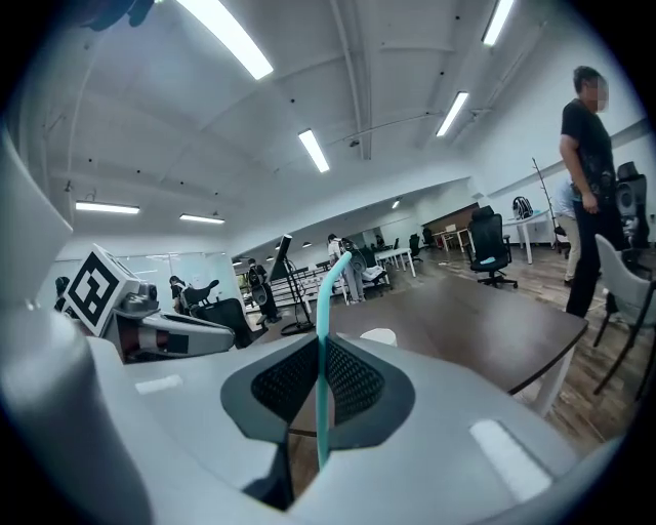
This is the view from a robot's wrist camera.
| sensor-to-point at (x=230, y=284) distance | 4.7m |
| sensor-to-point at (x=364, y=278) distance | 3.2m |
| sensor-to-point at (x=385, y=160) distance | 3.6m |
